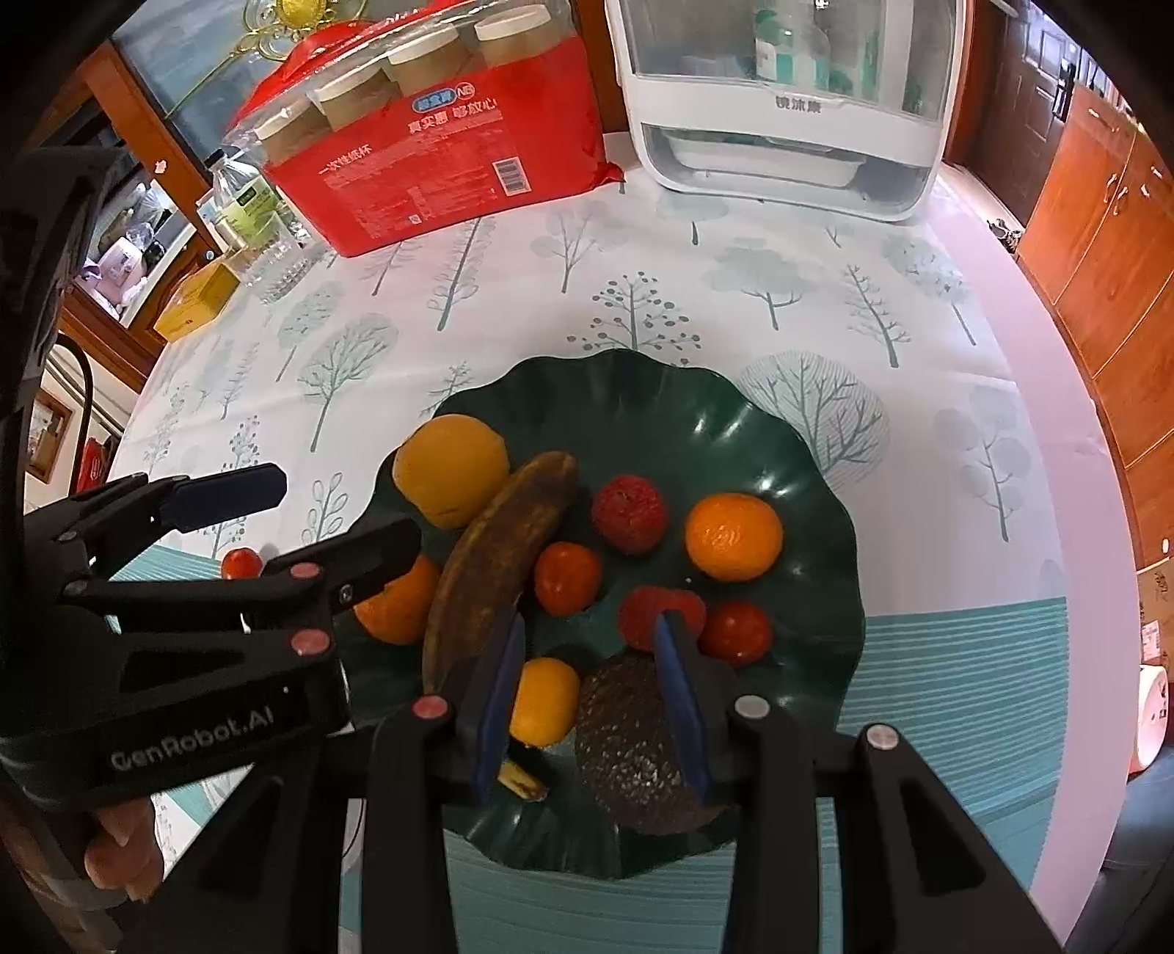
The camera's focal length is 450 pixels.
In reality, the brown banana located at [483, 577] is 32 millimeters wide.
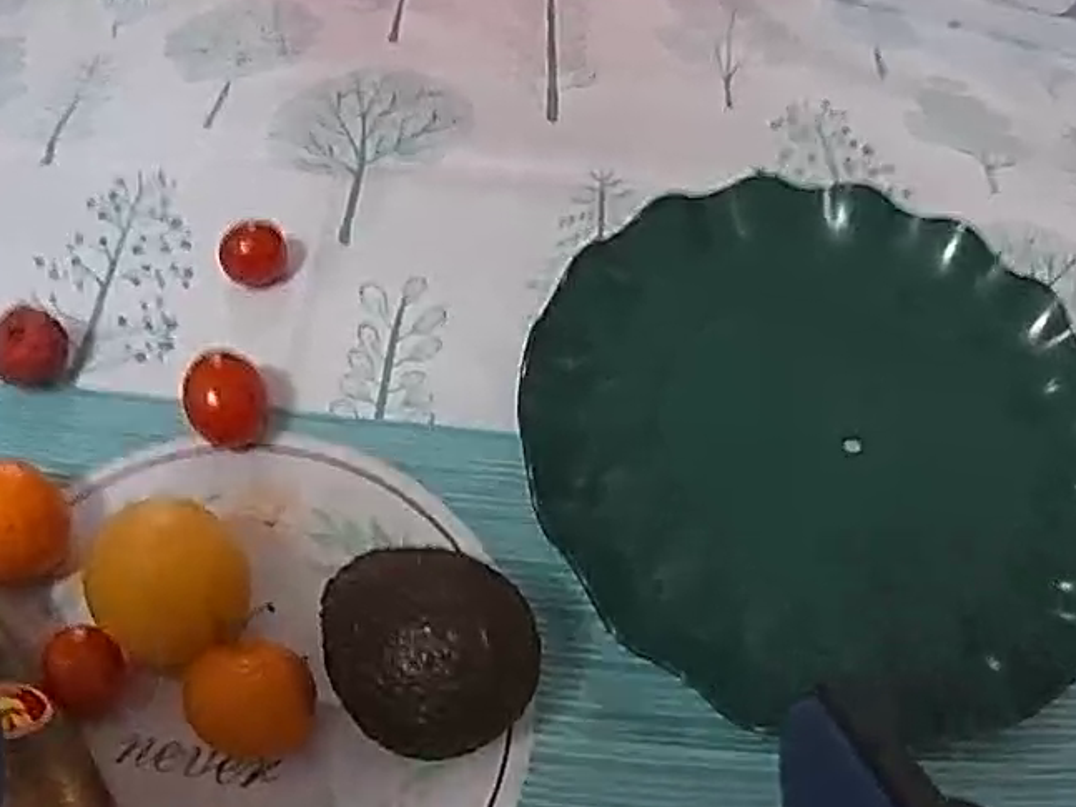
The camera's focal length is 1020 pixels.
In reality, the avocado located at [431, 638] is 61 millimeters wide.
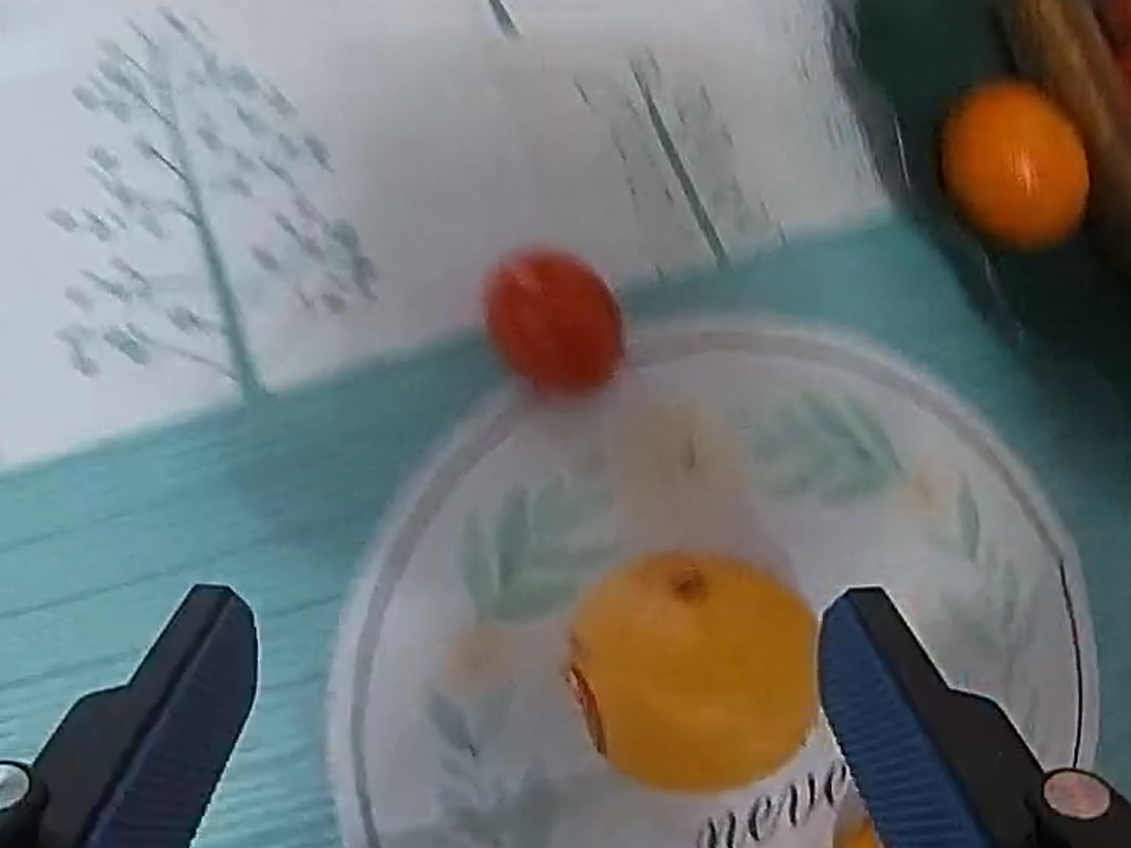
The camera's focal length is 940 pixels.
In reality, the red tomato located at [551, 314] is 32 millimeters wide.
